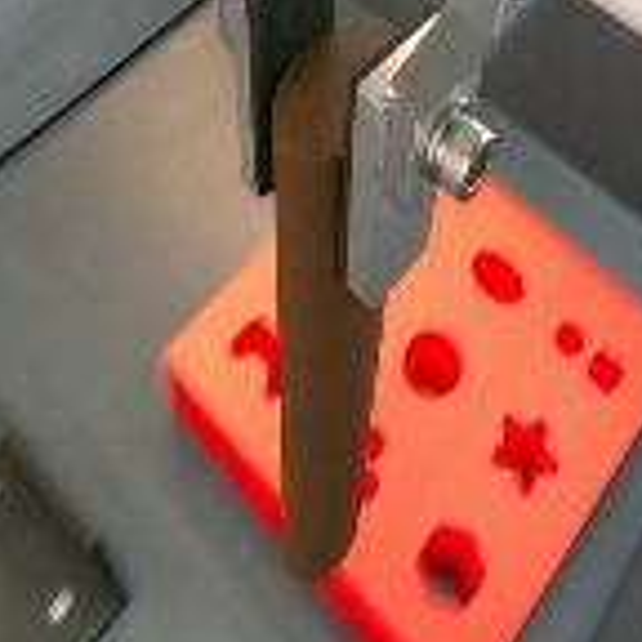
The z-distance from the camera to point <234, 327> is 42.8cm.
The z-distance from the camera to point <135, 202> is 53.5cm.
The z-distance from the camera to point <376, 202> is 12.3cm.
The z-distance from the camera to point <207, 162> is 55.5cm.
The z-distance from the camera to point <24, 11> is 55.7cm.
